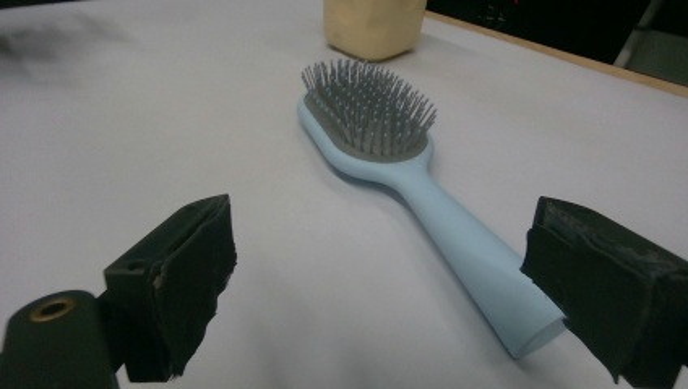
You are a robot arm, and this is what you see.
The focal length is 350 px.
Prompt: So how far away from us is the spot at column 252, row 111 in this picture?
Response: 275 millimeters.

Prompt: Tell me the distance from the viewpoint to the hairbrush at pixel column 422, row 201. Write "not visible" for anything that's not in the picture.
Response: 183 millimeters.

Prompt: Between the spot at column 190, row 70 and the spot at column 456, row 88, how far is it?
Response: 245 millimeters.

